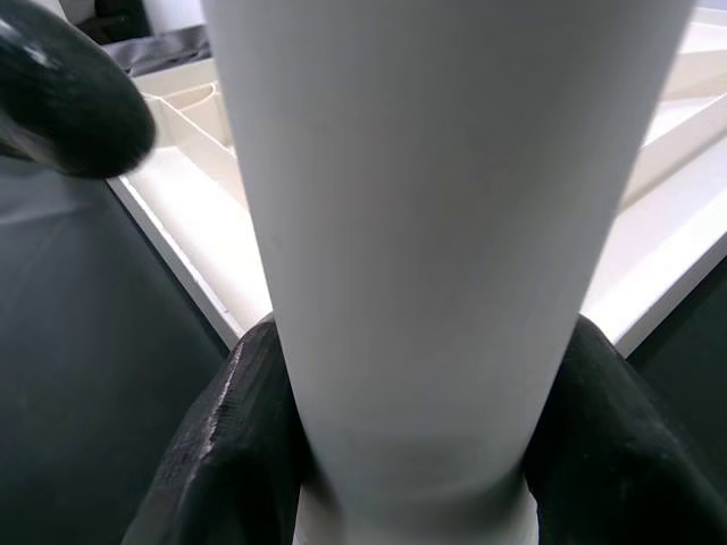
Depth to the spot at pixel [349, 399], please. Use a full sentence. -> The z-distance from the camera to the spot at pixel [349, 399] is 5.5 centimeters.
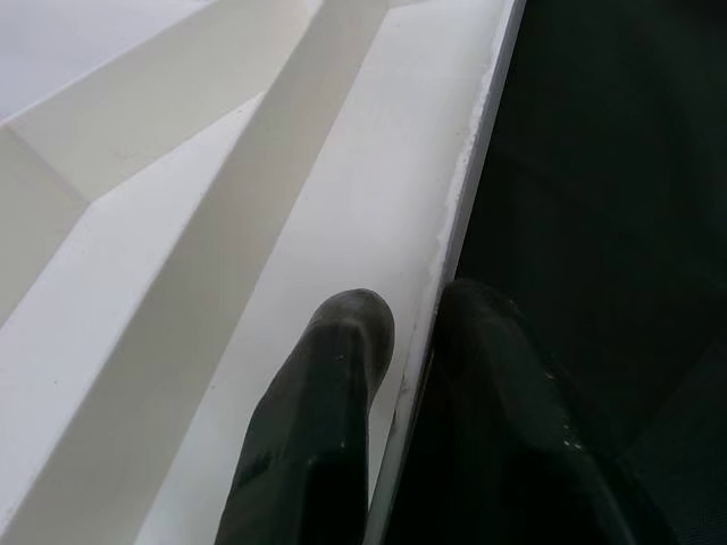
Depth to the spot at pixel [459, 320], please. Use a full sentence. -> The z-distance from the camera to the spot at pixel [459, 320] is 7.7 centimeters.
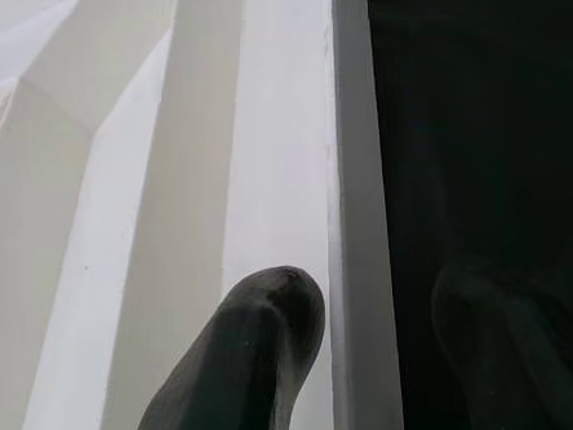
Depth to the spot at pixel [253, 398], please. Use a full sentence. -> The z-distance from the camera to the spot at pixel [253, 398] is 6.1 centimeters.
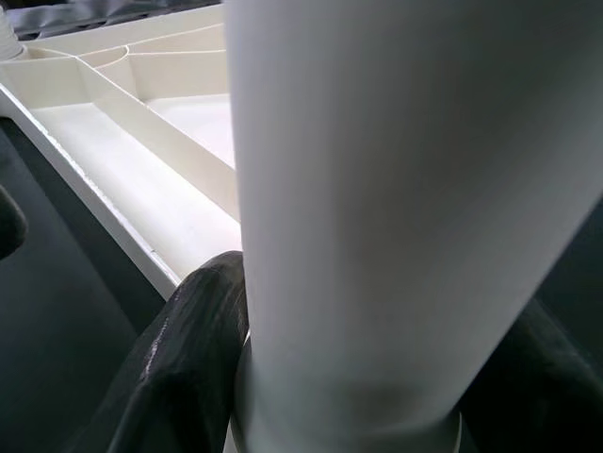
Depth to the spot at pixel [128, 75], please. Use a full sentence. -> The z-distance from the camera to the spot at pixel [128, 75] is 28.3 centimeters.
